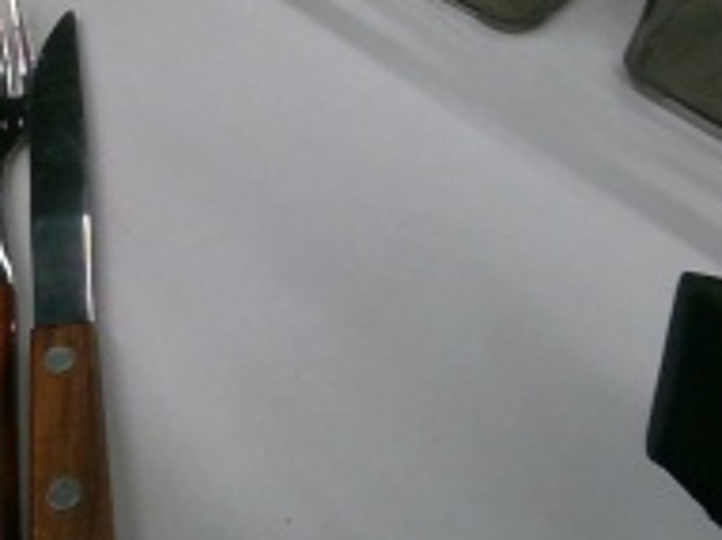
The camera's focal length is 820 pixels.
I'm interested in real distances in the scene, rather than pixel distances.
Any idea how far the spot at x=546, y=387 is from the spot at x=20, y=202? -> 12.2 centimetres
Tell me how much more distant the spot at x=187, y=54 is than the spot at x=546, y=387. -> 4.9 centimetres
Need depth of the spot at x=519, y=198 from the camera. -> 19.3 centimetres
